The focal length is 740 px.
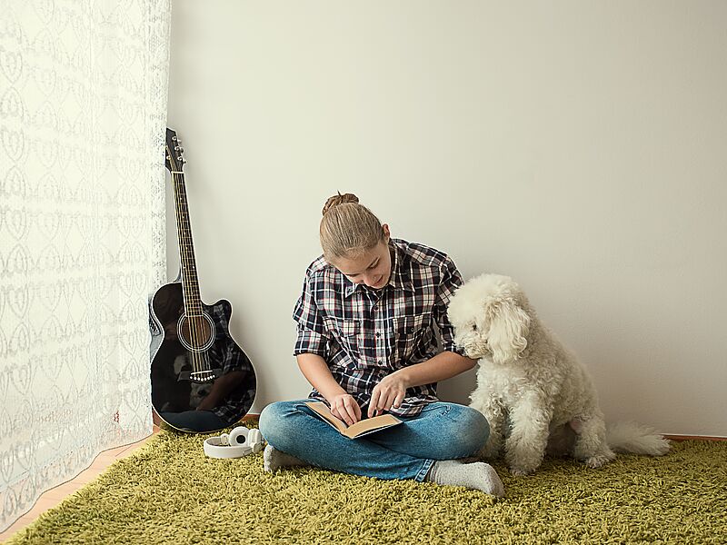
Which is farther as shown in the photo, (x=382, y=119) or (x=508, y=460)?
(x=382, y=119)

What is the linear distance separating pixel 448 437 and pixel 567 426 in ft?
1.56

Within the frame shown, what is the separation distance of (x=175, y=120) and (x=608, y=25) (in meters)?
1.56

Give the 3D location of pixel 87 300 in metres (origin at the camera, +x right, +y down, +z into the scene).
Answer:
(-0.78, 0.08, 2.11)

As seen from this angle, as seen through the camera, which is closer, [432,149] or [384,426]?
[384,426]

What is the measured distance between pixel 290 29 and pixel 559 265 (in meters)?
1.26

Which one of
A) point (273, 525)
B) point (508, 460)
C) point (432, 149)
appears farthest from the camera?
point (432, 149)

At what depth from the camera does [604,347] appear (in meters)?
2.51

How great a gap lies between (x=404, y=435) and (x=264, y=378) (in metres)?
0.85

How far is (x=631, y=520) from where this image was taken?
178 centimetres

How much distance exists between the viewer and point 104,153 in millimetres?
2222

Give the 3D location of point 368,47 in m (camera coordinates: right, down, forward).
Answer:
(0.02, -0.79, 2.58)

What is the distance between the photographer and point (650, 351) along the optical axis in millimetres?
2480

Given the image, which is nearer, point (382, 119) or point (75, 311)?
point (75, 311)

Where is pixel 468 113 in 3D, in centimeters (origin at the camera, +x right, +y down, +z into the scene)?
(36, -55, 252)

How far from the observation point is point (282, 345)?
2750 millimetres

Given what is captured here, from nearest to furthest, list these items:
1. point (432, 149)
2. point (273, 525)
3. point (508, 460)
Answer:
point (273, 525) → point (508, 460) → point (432, 149)

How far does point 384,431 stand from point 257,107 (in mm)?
1283

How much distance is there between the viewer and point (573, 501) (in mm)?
1901

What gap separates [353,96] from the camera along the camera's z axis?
8.54ft

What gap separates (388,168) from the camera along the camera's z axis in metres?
2.60

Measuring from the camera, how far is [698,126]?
7.80 ft

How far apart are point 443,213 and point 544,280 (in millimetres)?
420
